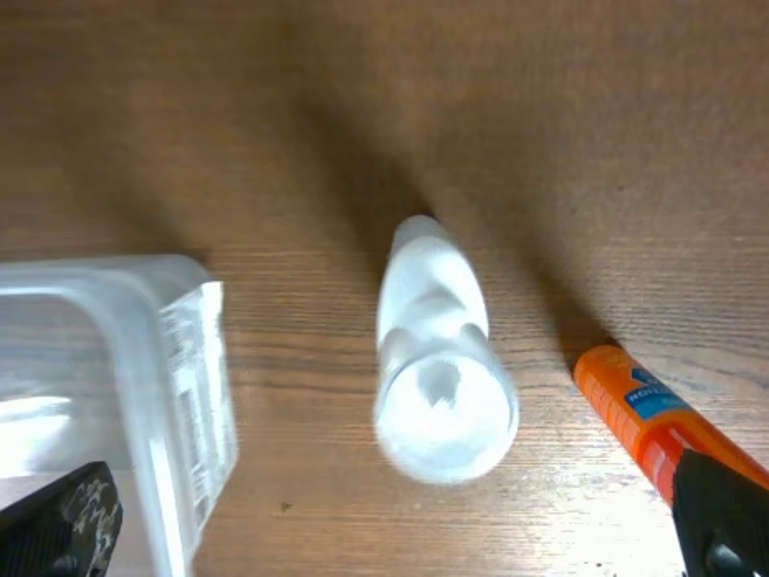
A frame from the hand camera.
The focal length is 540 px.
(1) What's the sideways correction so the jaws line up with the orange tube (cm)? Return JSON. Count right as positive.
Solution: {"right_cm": 9.5}
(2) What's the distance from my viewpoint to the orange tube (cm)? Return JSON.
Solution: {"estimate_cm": 18.0}
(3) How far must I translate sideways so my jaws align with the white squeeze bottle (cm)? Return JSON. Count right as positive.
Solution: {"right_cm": 1.8}
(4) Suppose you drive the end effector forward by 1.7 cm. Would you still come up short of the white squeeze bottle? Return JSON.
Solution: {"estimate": true}
